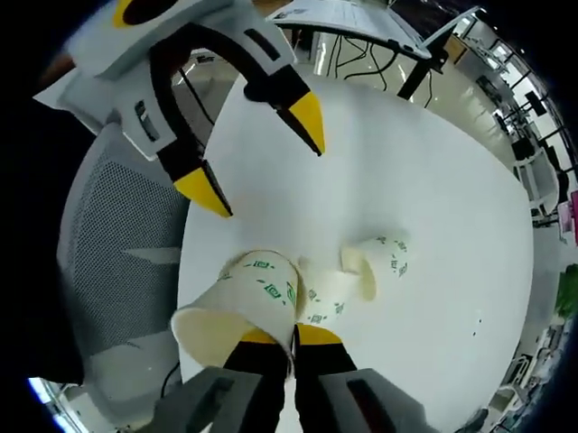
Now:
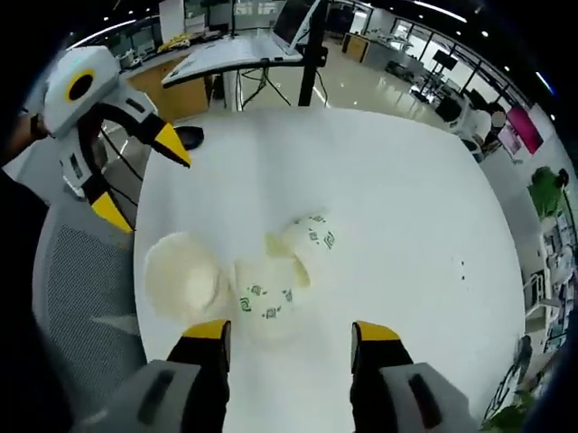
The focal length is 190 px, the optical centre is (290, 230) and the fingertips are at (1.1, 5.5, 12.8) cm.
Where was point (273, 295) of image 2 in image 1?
[324, 304]
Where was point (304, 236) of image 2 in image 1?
[385, 261]
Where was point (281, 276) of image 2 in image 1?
[340, 289]
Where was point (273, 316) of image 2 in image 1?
[317, 321]
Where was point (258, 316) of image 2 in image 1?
[304, 317]
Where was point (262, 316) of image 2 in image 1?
[307, 318]
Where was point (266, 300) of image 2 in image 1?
[317, 306]
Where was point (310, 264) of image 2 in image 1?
[379, 286]
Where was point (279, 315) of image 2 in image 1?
[323, 322]
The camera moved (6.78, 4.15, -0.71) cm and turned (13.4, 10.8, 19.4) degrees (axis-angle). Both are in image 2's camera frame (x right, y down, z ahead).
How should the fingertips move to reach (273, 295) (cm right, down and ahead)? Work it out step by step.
In image 1: (324, 304)
Lens distortion: too large to triangulate
Estimated depth ≈ 17.7 cm
Right of the camera ≈ -1.7 cm
Down from the camera ≈ 6.4 cm
Offset = (right, down, depth) - fingertips = (-1.7, 6.4, 17.7) - (1.1, 5.5, 12.8) = (-2.8, 0.9, 4.9) cm
Would closing now pinch that exact spot? no
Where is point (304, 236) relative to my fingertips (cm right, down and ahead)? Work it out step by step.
In image 1: (385, 261)
Lens distortion: too large to triangulate
Estimated depth ≈ 20.2 cm
Right of the camera = (x - centre x) × depth / focal length = (304 - 290) × 20.2 / 190 = 1.5 cm
Down from the camera = (y - centre y) × depth / focal length = (236 - 230) × 20.2 / 190 = 0.6 cm
Offset = (right, down, depth) - fingertips = (1.5, 0.6, 20.2) - (1.1, 5.5, 12.8) = (0.4, -4.9, 7.4) cm
Would closing now pinch that exact spot? no
